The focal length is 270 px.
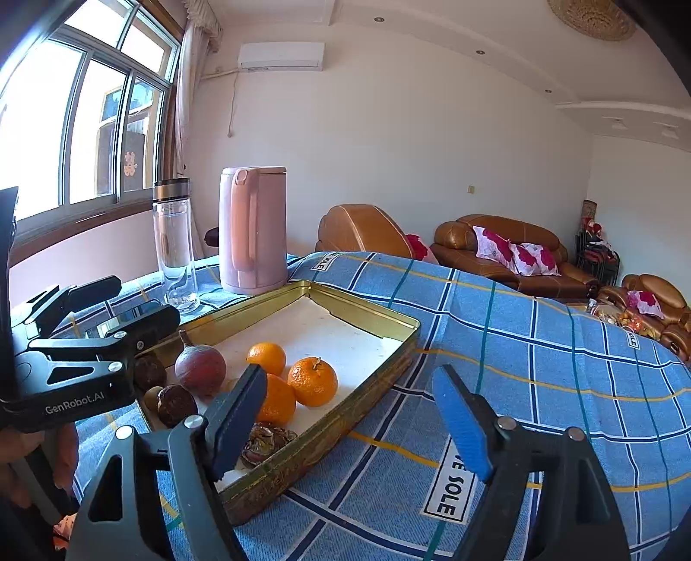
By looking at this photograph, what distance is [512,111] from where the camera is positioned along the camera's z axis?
2181 millimetres

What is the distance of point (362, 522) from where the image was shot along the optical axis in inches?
5.18

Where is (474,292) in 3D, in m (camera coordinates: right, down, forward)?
(0.207, -0.008, 0.401)

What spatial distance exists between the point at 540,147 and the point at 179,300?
3.990 m

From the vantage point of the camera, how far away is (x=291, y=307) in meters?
0.385

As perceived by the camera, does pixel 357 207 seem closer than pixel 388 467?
No

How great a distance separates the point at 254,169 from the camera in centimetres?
35.8

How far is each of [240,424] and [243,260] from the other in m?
0.340

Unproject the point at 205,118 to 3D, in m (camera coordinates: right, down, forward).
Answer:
(-1.358, -1.698, 1.822)

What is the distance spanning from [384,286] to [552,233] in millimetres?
3493

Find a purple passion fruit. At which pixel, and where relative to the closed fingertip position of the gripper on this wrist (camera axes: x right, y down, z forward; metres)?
(200, 371), offset (-0.134, 0.030, 0.075)

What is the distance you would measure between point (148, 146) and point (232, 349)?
2247mm

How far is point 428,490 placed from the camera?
0.509 ft

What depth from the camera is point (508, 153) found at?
2.410 metres

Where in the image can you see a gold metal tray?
[389, 354]

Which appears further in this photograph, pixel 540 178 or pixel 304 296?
pixel 540 178

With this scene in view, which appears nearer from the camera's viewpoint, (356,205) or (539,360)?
(539,360)

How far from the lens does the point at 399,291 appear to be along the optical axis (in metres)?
0.425

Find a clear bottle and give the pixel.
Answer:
(175,246)

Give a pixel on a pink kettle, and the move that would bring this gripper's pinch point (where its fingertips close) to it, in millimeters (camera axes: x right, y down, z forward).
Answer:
(253, 229), offset (-155, -146, 271)

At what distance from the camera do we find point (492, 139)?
2.329m
